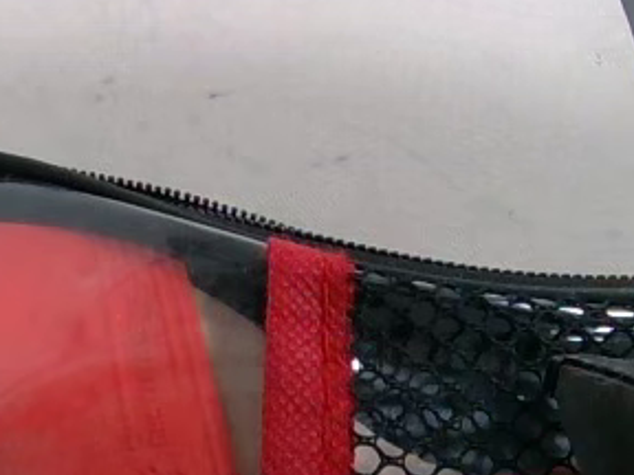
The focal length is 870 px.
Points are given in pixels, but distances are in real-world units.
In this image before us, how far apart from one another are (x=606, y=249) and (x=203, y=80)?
83 mm

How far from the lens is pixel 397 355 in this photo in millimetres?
111

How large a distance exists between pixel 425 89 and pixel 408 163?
0.02m

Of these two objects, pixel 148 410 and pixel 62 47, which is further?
pixel 62 47

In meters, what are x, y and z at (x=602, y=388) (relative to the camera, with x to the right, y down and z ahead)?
(0.029, 0.016, 0.095)

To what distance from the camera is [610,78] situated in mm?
190

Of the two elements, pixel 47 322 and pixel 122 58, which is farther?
pixel 122 58

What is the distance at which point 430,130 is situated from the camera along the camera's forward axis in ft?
0.58

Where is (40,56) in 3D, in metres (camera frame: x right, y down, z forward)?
(-0.058, -0.038, 0.179)

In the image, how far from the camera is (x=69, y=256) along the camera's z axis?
0.12 metres

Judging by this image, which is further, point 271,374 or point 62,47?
point 62,47

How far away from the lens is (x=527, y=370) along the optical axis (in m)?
0.11

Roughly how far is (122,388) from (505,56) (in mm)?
117

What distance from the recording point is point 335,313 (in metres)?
0.11

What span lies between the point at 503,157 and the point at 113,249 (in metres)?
0.08

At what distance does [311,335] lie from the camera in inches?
4.35

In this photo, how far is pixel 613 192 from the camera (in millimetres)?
170

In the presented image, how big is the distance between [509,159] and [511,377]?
0.07 meters

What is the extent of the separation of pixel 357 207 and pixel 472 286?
0.05 meters

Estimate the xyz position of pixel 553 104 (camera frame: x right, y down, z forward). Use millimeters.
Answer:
(46, -26, 184)

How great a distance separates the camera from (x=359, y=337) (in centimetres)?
11.1
